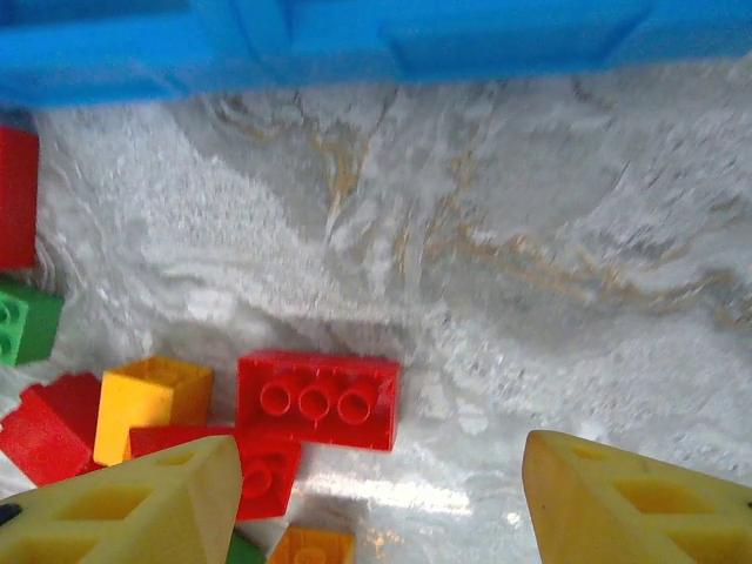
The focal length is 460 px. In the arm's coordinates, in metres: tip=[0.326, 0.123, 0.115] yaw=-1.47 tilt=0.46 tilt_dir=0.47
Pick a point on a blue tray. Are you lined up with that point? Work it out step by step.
Blue tray: at (68, 52)
Going straight down, the gripper lands at: (423, 361)
Gap right in the image ≈ -0.110 m
Gap up in the image ≈ 0.113 m
Image right, in the arm's axes = (cos(yaw), sin(yaw)) = (cos(-1.47), sin(-1.47)) = (0.101, -0.995)
Image up, in the arm's axes = (-sin(yaw), cos(yaw)) = (0.995, 0.101)
Move = gap right · image right + gap up · image up = -0.110 · (0.101, -0.995) + 0.113 · (0.995, 0.101) = (0.101, 0.121) m
Goal = tip + move = (0.326, 0.123) + (0.101, 0.121) = (0.427, 0.244) m
Length of the move = √(0.101² + 0.121²) = 0.158 m
Lined up (within 0.02 m)? 0.158 ≥ 0.02, so no
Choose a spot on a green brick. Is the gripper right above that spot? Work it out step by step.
Green brick: at (29, 311)
Going straight down, the gripper lands at: (423, 361)
Gap right in the image ≈ -0.174 m
Gap up in the image ≈ 0.024 m
Image right, in the arm's axes = (cos(yaw), sin(yaw)) = (cos(-1.47), sin(-1.47)) = (0.101, -0.995)
Image up, in the arm's axes = (-sin(yaw), cos(yaw)) = (0.995, 0.101)
Move = gap right · image right + gap up · image up = -0.174 · (0.101, -0.995) + 0.024 · (0.995, 0.101) = (0.006, 0.176) m
Goal = tip + move = (0.326, 0.123) + (0.006, 0.176) = (0.332, 0.299) m
Length of the move = √(0.006² + 0.176²) = 0.176 m
Lined up (within 0.02 m)? 0.176 ≥ 0.02, so no
